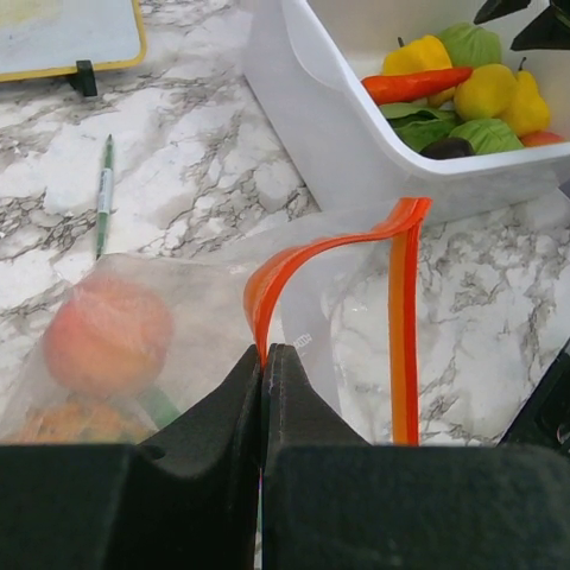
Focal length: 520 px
Not the length, the width: how wide is the orange round fruit near (108, 335)?
A. 0.175 m B. 0.085 m
=> B.
distance camera the orange round fruit near (108, 335)
A. 0.710 m B. 1.383 m C. 2.694 m D. 0.365 m
=> D.
Distance, the yellow pepper near (423, 56) to the orange round fruit near (108, 335)?
A. 0.503 m B. 0.804 m
=> A.
How far is the yellow pepper near (423, 56) from where the picture was taken?
A. 2.017 m B. 0.625 m C. 1.123 m D. 3.623 m
=> B.
